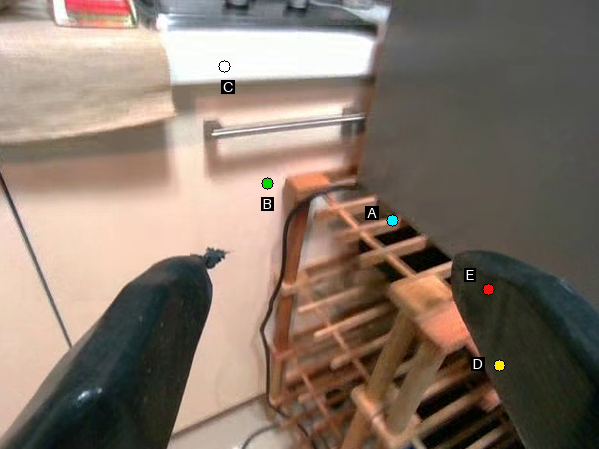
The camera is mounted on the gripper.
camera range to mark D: 0.083 metres
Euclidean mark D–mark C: 0.335 metres
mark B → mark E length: 0.388 metres
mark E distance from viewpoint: 0.084 metres
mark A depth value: 0.442 metres
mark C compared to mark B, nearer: Mark C
